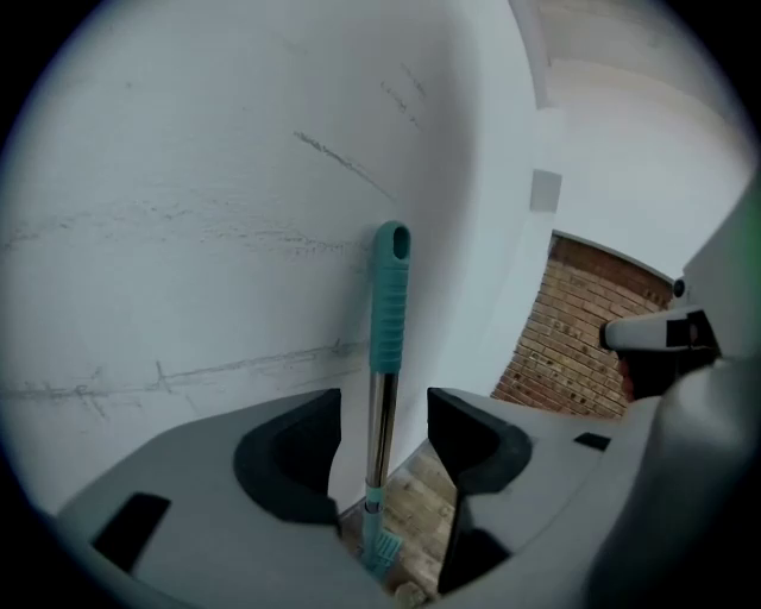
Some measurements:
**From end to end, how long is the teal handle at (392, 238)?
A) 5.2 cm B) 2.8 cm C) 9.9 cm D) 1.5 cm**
C)

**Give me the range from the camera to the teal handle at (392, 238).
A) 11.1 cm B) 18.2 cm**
A)

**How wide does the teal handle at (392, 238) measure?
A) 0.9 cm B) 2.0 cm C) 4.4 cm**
B)

